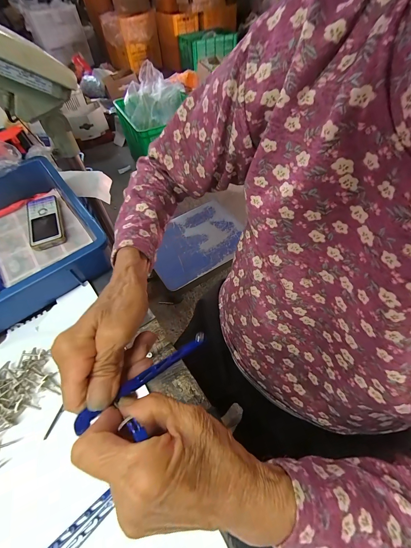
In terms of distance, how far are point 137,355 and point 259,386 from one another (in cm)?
23.2

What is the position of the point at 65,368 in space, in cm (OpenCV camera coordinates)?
(-9.1, 6.2, 15.3)

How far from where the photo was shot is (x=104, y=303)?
0.577 ft

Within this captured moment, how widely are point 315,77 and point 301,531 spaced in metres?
0.271

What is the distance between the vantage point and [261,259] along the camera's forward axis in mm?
257

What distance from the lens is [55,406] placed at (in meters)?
0.284

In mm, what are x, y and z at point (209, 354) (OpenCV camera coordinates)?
(8, 138, 399)

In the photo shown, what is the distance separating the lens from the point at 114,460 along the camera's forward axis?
4.59 inches

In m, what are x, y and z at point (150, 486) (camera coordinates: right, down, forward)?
(-0.026, 0.100, 0.111)

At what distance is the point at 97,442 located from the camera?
12.3 centimetres

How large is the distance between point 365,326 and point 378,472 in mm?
107

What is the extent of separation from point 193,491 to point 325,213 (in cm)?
19.2

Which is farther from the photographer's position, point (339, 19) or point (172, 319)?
point (172, 319)

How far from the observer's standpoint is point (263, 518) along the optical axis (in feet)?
0.435

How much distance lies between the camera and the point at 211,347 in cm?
40.6

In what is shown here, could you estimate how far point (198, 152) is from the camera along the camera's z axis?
239 millimetres

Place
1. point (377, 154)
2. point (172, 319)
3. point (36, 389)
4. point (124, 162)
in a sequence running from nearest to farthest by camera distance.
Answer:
1. point (377, 154)
2. point (36, 389)
3. point (172, 319)
4. point (124, 162)

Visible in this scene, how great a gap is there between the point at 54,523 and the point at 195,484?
221 mm

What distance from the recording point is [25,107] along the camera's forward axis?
1.531 feet

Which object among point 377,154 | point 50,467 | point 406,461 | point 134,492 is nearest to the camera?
point 134,492

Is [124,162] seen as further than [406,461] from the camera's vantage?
Yes

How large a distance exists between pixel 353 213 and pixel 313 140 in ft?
0.189

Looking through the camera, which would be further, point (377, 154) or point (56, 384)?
point (56, 384)
